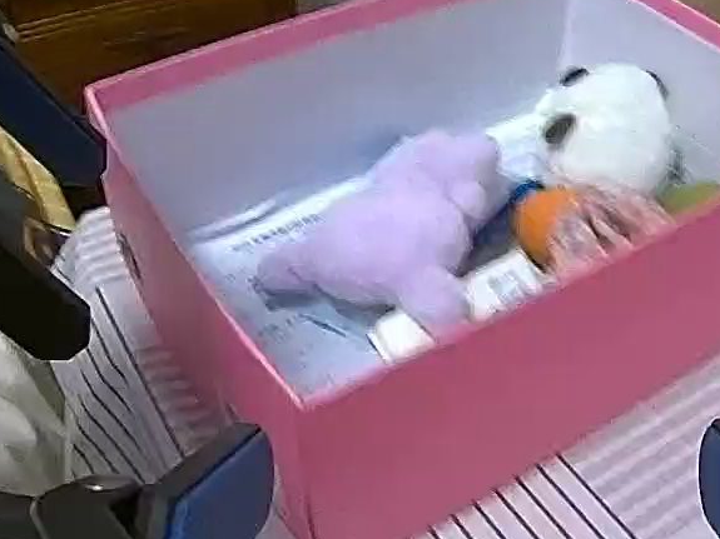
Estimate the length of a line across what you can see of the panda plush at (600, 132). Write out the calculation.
Physical size ≈ 6.5 cm
Opposite edges: (543, 139), (671, 124)
Size in pixels = √((671 - 543)² + (139 - 124)²) = 129 px
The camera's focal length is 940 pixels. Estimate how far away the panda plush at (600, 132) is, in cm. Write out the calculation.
Distance from the camera = focal length × physical size / size in pixels = 940 × 6.5 / 129 = 47.4 cm
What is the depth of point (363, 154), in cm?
50.2
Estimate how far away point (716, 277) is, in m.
0.379
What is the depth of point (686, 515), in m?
0.363
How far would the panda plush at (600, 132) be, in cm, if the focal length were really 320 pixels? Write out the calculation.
Distance from the camera = focal length × physical size / size in pixels = 320 × 6.5 / 129 = 16.1 cm
